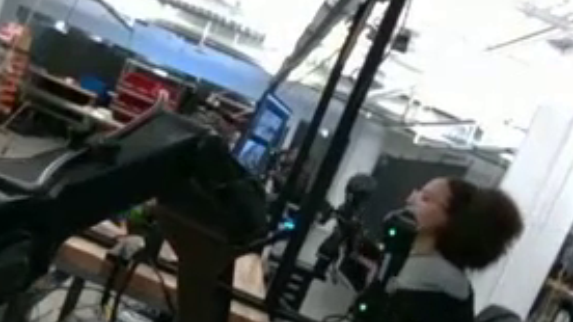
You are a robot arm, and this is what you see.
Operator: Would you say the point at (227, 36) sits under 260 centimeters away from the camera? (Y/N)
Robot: N
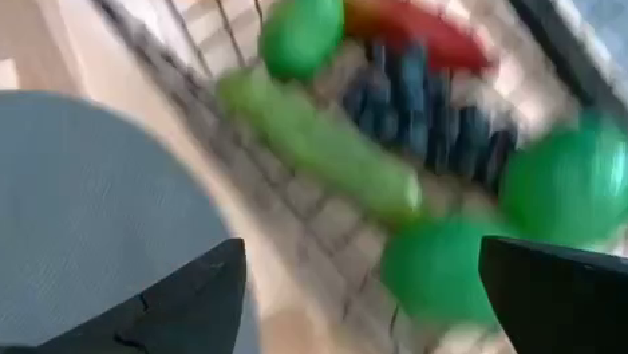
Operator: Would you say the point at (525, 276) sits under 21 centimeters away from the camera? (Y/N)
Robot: Y
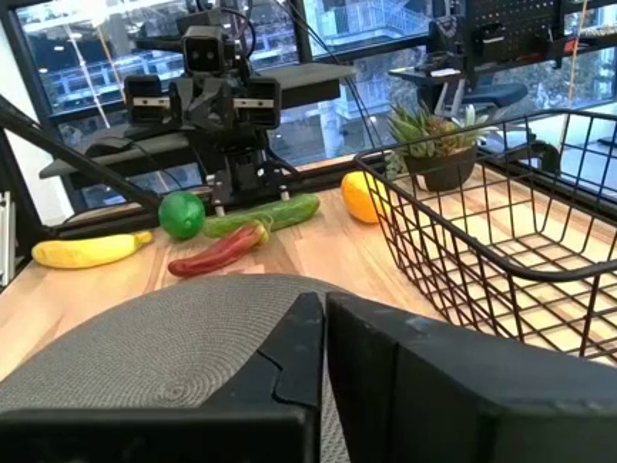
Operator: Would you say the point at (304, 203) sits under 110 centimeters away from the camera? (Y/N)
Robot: Y
